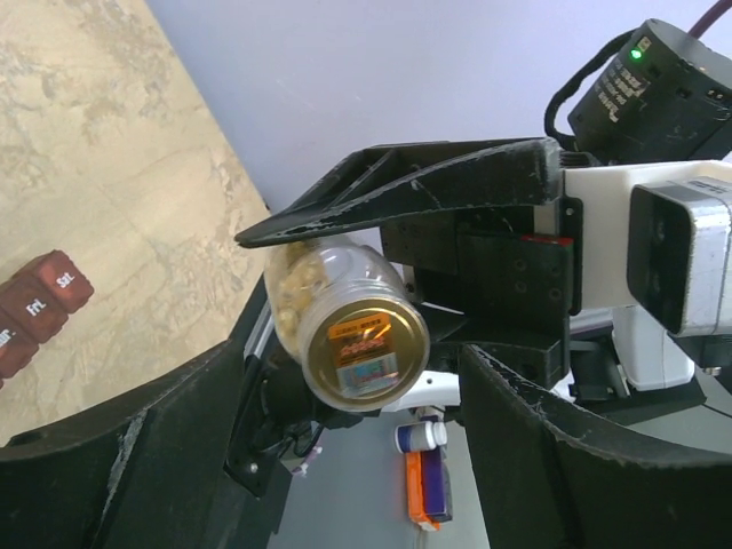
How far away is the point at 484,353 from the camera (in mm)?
130

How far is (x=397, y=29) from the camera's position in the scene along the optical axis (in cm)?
53.5

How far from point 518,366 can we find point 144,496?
0.144 m

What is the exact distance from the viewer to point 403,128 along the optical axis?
605 millimetres

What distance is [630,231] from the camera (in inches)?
6.26

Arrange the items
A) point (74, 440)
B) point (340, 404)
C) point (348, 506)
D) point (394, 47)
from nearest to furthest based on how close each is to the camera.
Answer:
point (74, 440) → point (340, 404) → point (394, 47) → point (348, 506)

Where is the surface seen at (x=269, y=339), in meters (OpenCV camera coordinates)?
(-0.127, 0.074, 0.544)

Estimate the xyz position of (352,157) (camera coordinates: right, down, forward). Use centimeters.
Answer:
(-1.0, -5.8, 21.5)

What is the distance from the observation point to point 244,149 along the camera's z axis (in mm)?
639

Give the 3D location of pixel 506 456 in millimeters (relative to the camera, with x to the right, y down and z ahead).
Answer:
(29, 39, 96)

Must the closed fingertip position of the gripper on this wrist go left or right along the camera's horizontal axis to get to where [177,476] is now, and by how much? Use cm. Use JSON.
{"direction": "left", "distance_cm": 3.4}

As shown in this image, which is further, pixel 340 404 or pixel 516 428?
pixel 340 404

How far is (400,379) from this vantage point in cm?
14.4

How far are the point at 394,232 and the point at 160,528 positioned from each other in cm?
16.7

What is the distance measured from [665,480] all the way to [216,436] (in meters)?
0.107

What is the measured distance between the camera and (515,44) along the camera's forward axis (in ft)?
1.741

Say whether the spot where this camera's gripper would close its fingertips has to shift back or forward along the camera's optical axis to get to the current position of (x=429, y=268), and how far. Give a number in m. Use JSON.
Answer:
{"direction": "forward", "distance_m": 0.071}

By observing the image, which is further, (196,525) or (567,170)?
(567,170)

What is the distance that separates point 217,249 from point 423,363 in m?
0.411

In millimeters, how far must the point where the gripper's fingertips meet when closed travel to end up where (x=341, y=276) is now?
25

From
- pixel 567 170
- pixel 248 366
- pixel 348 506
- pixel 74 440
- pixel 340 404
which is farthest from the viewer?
pixel 348 506

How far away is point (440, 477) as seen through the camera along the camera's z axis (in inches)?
32.01

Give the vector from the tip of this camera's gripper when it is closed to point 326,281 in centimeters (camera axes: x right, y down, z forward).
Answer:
(-0.7, -2.3, 0.0)

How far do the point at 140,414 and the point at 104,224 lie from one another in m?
0.343

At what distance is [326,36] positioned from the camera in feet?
1.793

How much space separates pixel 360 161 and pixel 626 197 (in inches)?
4.49

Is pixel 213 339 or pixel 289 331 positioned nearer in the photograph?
pixel 289 331
